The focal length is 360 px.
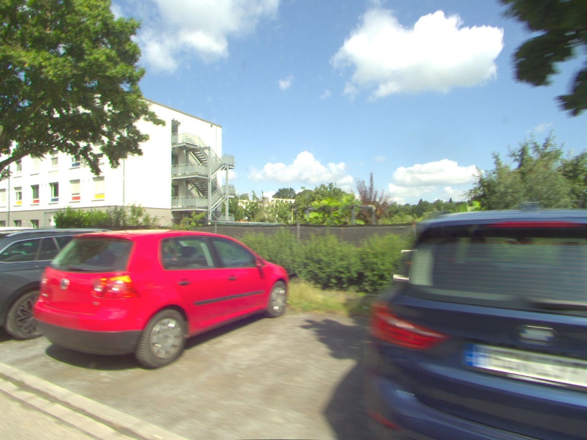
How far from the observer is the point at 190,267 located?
15.2 ft

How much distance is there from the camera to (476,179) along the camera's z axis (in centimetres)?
1620

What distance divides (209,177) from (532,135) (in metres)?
24.3

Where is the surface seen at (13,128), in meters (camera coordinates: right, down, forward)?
(-6.73, -2.12, 8.38)

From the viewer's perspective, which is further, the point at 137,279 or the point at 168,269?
the point at 168,269

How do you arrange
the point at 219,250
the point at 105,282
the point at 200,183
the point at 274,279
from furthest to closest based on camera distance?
the point at 200,183
the point at 274,279
the point at 219,250
the point at 105,282

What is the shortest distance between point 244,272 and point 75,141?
929cm

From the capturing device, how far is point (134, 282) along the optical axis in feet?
12.0

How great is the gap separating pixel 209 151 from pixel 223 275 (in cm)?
2924

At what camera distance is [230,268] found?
499 centimetres

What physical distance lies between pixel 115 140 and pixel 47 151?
3960 mm

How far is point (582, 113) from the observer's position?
4.21 meters

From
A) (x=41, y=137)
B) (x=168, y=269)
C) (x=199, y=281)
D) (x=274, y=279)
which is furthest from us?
(x=41, y=137)

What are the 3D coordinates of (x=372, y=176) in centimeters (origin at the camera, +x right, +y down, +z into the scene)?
(307, -164, 1432)

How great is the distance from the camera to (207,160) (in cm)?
3480

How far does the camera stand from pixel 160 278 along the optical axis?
391 cm

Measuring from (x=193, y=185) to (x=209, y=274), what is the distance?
106ft

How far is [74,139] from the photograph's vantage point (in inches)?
441

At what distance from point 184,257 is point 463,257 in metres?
3.73

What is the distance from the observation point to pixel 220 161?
33.8 meters

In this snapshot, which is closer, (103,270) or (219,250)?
(103,270)

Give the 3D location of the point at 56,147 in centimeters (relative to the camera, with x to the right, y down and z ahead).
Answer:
(-742, -218, 1098)

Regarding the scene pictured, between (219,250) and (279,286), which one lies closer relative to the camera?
(219,250)
